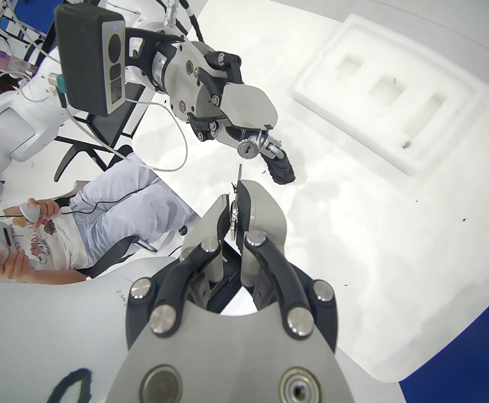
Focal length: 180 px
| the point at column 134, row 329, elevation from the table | 0.407 m |
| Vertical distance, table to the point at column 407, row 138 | 0.032 m |
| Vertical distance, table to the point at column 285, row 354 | 0.396 m |
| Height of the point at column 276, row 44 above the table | 0.000 m |
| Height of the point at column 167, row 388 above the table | 0.414 m |
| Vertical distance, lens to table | 0.448 m |
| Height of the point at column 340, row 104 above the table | 0.036 m |
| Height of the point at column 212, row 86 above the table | 0.317 m |
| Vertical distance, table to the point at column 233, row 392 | 0.408 m |
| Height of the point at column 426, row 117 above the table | 0.032 m |
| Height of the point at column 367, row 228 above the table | 0.000 m |
